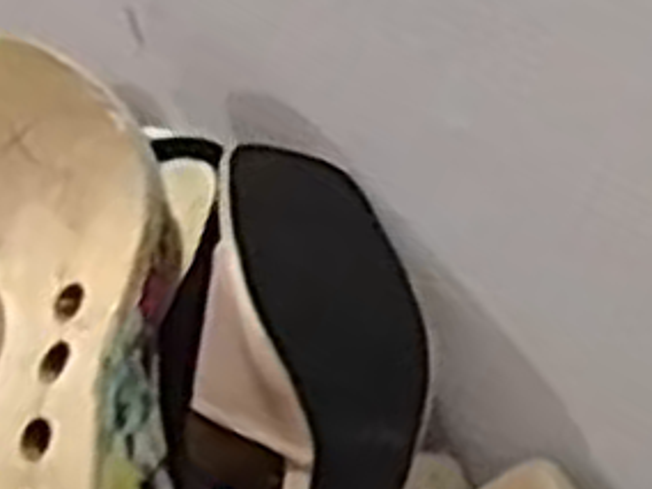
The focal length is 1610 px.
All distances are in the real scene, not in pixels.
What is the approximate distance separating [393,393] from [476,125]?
113 mm

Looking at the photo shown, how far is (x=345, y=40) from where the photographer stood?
65.2 centimetres

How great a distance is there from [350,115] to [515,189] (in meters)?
0.086

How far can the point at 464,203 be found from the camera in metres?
0.645

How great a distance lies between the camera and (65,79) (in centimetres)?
63.5

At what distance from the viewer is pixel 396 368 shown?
0.648 meters

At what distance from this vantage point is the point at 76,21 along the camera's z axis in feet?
2.543

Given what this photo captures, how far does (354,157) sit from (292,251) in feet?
0.195

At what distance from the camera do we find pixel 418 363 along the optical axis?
25.68 inches

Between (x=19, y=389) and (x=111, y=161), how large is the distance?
9.5 centimetres

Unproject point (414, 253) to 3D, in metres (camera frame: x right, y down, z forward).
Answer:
(0.037, 0.004, 0.669)

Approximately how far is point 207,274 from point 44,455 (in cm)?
10.3

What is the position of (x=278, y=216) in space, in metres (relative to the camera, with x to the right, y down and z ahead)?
(-0.019, -0.011, 0.644)

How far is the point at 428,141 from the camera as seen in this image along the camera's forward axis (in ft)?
2.114

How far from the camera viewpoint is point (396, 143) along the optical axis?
657mm

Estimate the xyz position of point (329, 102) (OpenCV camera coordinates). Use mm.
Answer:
(1, -60, 675)

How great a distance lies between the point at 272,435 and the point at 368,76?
0.490 feet

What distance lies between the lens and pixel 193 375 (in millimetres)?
645
